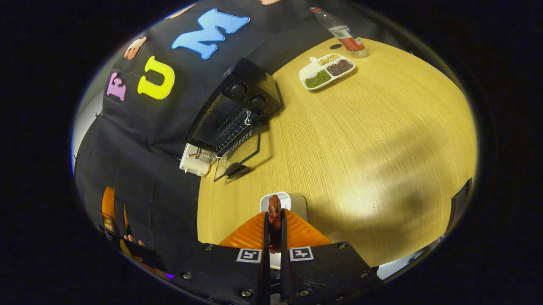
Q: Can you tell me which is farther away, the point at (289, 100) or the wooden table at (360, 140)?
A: The point at (289, 100)
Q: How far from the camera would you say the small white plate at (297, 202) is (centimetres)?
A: About 18.9 centimeters
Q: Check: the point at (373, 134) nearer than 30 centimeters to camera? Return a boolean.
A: True
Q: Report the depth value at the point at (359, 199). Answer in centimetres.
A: About 14.6 centimeters
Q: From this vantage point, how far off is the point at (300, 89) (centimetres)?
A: About 33.9 centimeters
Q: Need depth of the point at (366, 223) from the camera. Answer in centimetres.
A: About 12.2 centimeters
